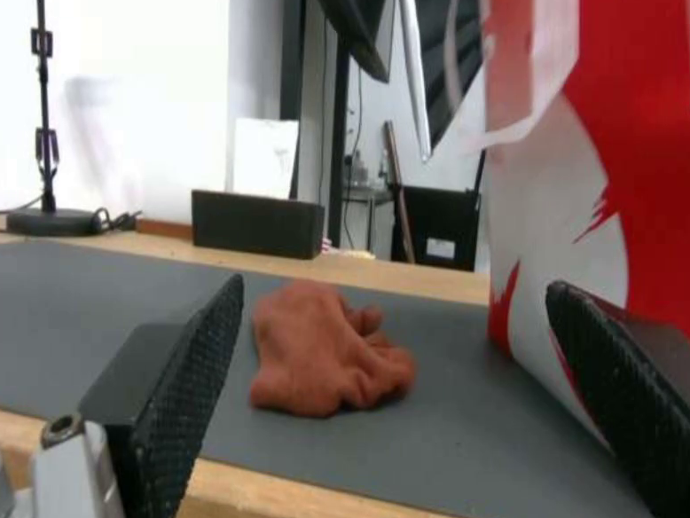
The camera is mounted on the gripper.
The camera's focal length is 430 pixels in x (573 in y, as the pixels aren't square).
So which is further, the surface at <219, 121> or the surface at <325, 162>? the surface at <325, 162>
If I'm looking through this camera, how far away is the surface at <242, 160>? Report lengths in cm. 84.7cm
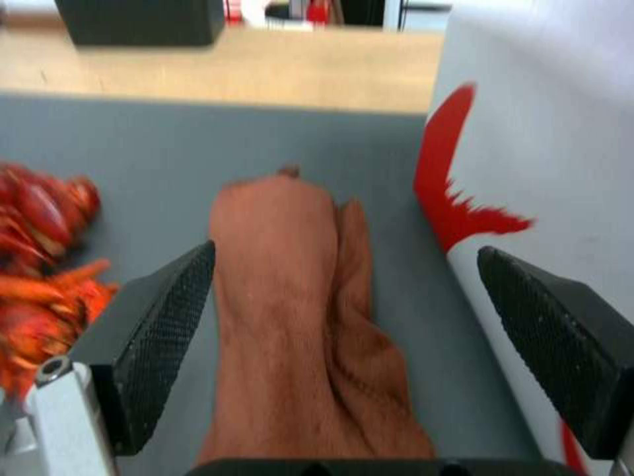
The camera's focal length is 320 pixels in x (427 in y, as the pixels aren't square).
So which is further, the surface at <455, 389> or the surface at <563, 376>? the surface at <455, 389>
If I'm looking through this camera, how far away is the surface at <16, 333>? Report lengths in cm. 17.7cm
